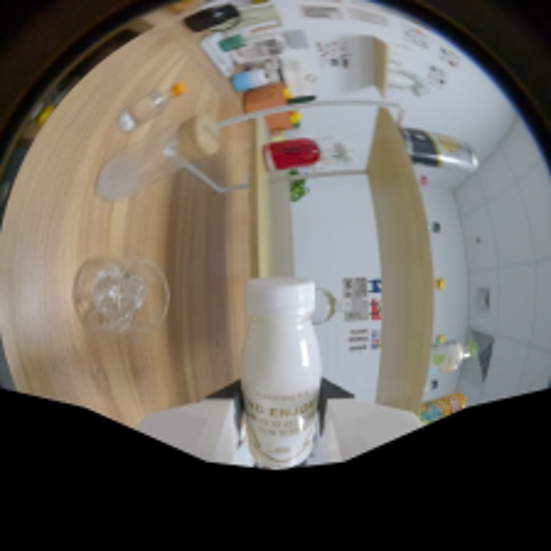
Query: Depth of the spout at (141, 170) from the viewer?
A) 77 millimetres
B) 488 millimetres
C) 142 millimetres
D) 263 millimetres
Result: C) 142 millimetres
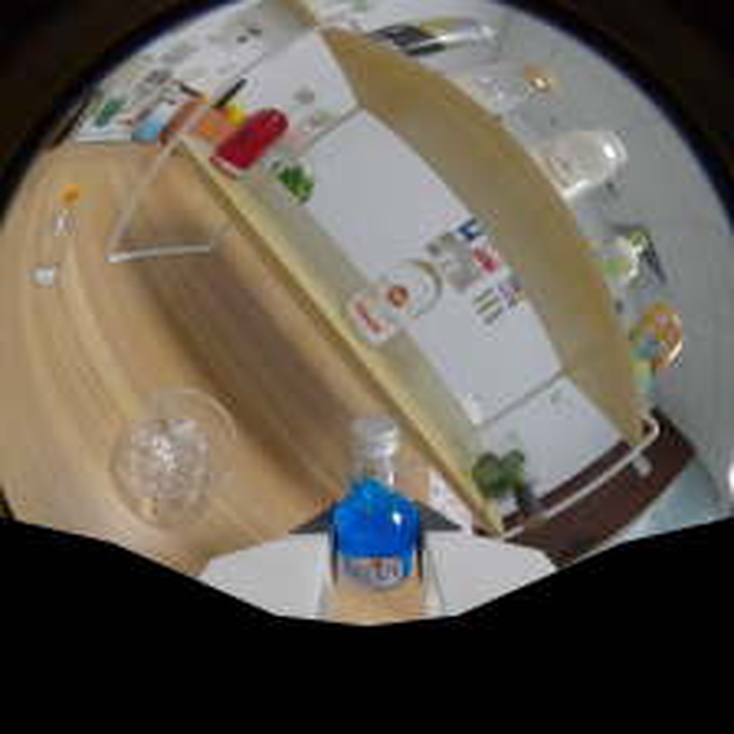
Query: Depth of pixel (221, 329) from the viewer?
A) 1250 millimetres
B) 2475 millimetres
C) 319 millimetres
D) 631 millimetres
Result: C) 319 millimetres
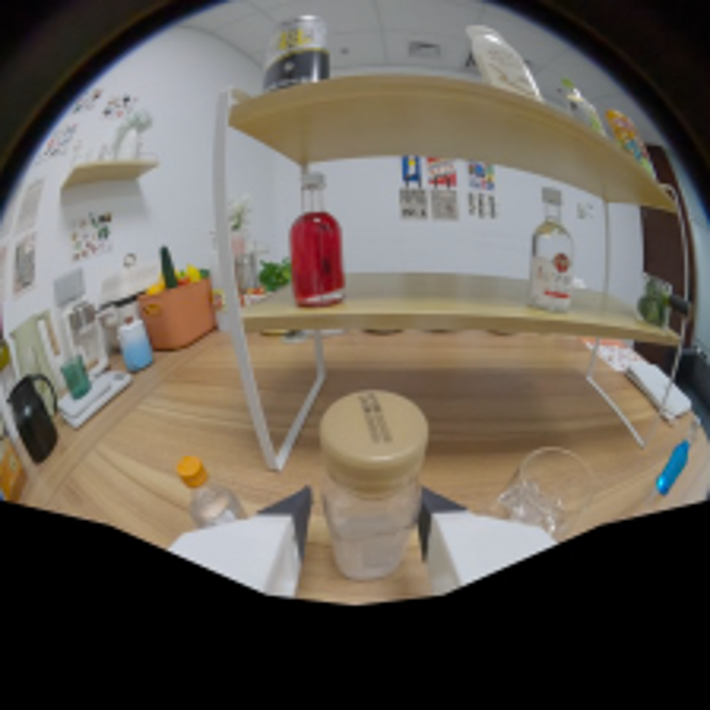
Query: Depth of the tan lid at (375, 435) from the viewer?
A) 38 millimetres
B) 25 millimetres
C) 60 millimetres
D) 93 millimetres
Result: D) 93 millimetres
